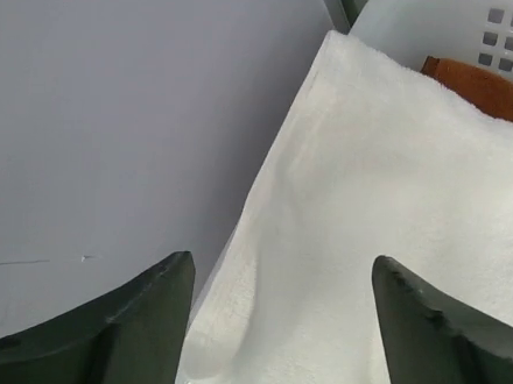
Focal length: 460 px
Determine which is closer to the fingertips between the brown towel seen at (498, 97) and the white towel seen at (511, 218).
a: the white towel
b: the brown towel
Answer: a: the white towel
